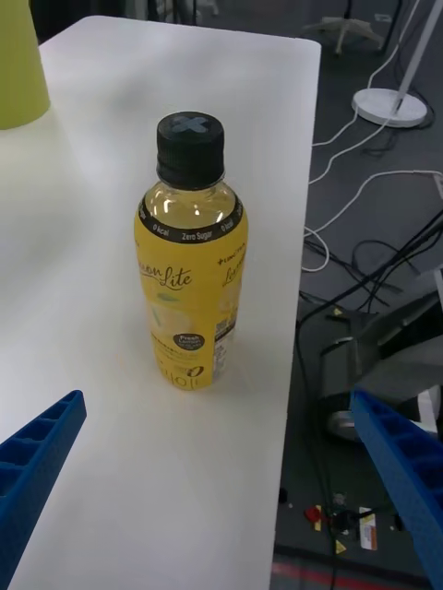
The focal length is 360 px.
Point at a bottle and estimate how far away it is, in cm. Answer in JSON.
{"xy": [191, 241], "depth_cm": 17.5}
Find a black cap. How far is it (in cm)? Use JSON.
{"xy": [186, 150], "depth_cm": 15.1}
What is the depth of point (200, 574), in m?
0.223
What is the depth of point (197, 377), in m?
0.279
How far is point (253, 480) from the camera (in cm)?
25.9
